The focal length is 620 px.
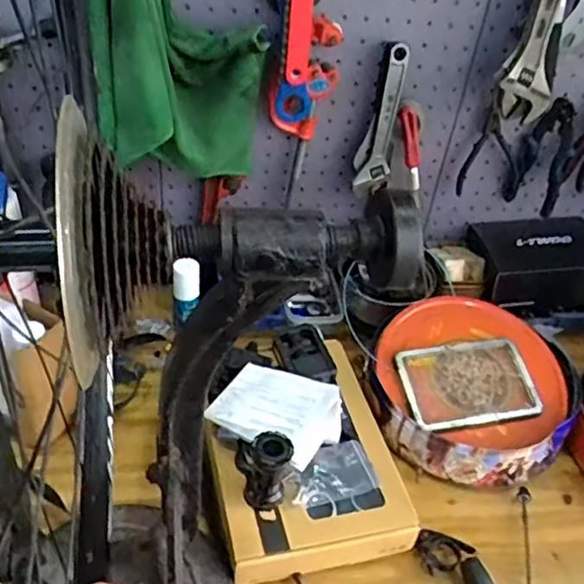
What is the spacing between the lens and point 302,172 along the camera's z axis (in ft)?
3.306

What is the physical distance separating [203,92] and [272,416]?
0.430 meters

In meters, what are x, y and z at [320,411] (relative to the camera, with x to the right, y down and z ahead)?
(0.036, 0.147, 0.765)

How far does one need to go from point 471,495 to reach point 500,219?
0.492 meters

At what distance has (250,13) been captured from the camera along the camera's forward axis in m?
0.818

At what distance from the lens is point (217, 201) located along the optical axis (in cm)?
97.7

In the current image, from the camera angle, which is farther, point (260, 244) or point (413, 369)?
point (413, 369)

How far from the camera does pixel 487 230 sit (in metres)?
1.046

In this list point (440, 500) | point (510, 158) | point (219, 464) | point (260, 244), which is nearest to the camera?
point (260, 244)

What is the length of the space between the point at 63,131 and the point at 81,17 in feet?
1.876

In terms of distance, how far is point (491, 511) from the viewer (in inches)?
32.81

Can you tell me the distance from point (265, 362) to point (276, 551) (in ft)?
0.882

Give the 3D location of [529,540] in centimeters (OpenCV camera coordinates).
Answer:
(30.0, 31.4, 78.8)

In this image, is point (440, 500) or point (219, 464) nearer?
point (219, 464)

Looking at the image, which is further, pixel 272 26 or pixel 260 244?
pixel 272 26

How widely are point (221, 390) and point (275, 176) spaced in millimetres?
364

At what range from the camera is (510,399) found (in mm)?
882

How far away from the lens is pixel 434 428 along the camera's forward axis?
2.705 ft

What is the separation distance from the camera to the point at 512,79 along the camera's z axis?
830mm

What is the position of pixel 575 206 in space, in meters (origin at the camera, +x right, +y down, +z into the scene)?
(0.496, -0.149, 1.088)

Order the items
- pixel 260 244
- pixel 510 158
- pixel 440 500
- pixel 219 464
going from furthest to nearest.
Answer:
pixel 510 158 > pixel 440 500 > pixel 219 464 > pixel 260 244

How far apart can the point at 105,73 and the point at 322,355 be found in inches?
18.62

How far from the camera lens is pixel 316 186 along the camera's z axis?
1.009 m
